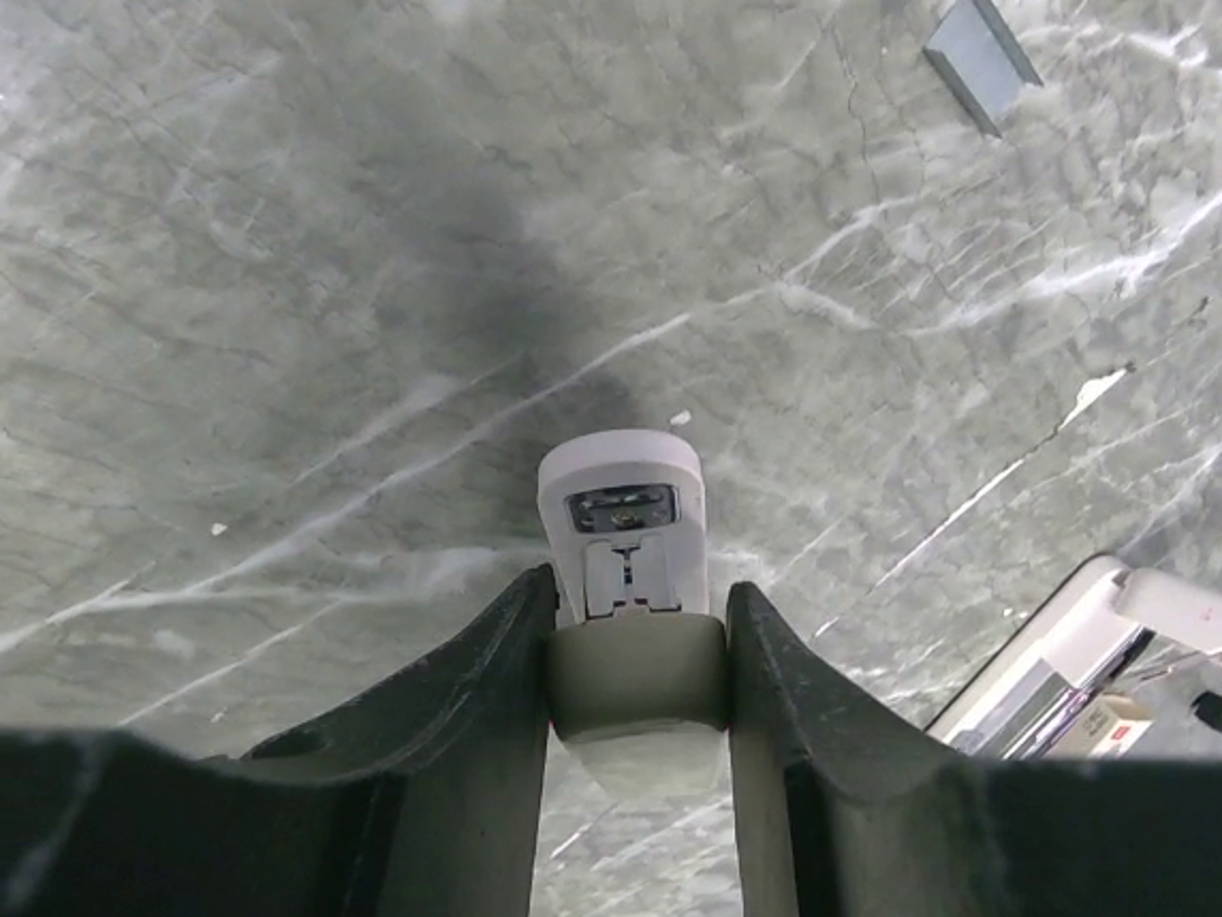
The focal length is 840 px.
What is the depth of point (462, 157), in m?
0.14
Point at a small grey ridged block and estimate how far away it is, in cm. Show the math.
Location: (975, 50)
Edges: (951, 87), (1016, 39)
Apparent size = sqrt((1016 - 951)**2 + (87 - 39)**2) = 81 px
Real size ~ 1.6 cm
Distance = focal length * real size / apparent size = 840 * 1.6 / 81 = 16.6 cm
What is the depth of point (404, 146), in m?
0.13
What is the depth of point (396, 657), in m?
0.19
